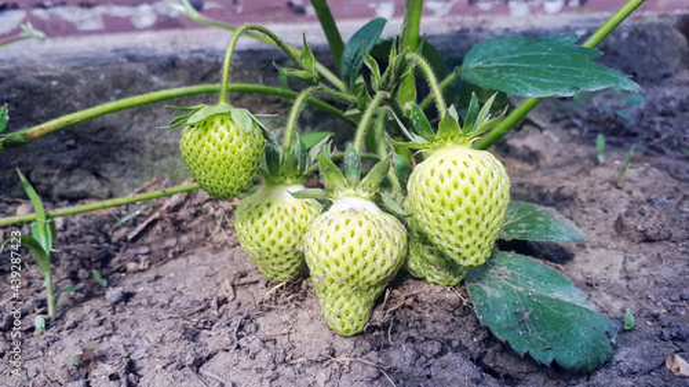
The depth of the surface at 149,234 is 10.6 in.
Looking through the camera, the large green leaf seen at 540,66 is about 8.0 in away.
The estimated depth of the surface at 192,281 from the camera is 9.3 in.
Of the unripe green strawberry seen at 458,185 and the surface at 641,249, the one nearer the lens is the unripe green strawberry seen at 458,185.
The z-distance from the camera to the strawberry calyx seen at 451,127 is 7.2 in.
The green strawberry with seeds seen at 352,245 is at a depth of 6.9 in.
